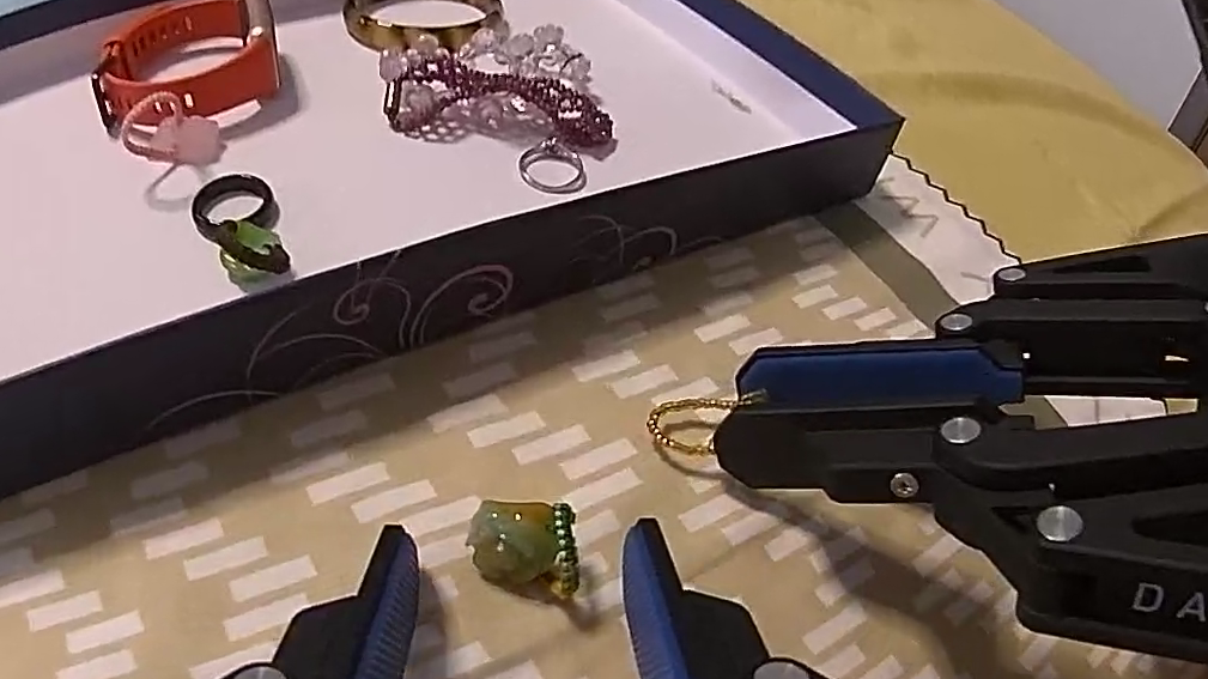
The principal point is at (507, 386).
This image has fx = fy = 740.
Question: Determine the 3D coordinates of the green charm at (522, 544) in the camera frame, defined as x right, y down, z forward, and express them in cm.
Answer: (0.0, 3.2, 12.3)

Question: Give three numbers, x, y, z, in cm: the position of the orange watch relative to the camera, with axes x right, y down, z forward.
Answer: (-8.3, -8.6, 20.3)

